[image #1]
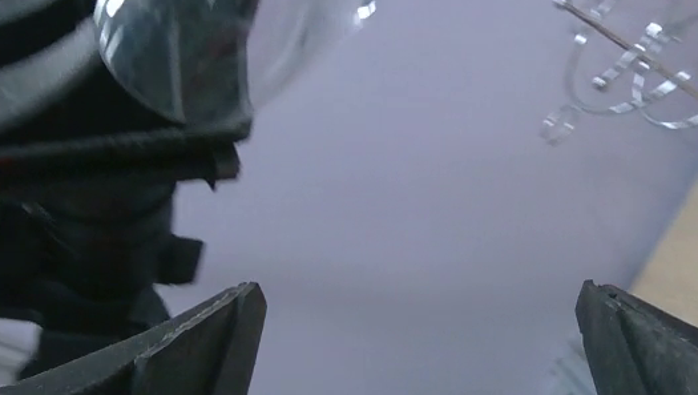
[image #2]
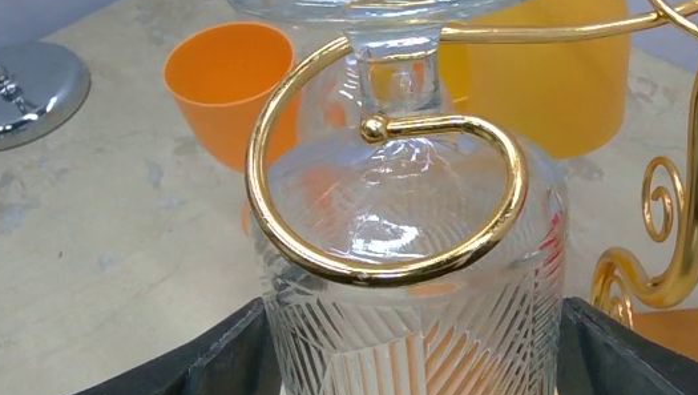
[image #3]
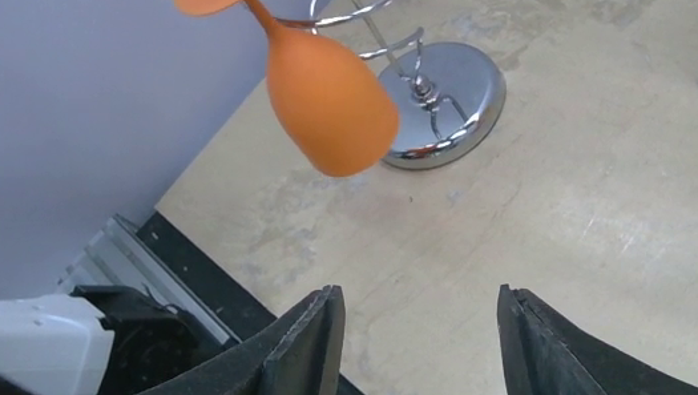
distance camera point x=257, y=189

0.647 m

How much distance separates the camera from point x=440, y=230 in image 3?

0.504 m

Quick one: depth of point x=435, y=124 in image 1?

0.623 m

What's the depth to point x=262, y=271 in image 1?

0.644 m

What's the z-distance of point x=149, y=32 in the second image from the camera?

0.697 m

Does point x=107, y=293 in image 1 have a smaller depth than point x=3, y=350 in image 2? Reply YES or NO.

YES

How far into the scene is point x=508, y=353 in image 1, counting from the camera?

0.699 m

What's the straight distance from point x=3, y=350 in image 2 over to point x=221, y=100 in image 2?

0.251 m

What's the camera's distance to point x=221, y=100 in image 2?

0.417 m

